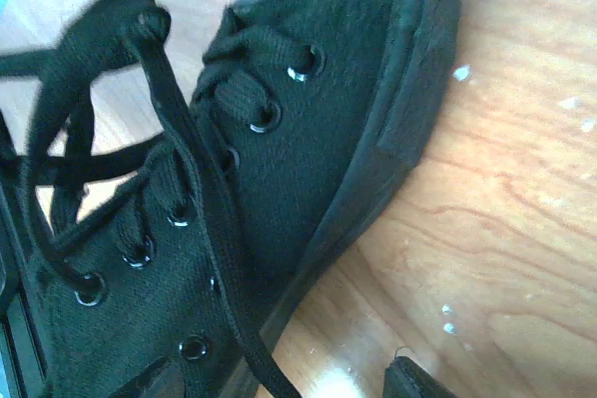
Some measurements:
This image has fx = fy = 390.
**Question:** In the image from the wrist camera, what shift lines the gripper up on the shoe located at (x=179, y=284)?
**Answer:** 27 millimetres to the left; 17 millimetres up

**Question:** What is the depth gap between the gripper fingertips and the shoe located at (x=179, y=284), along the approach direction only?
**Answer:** 15 millimetres

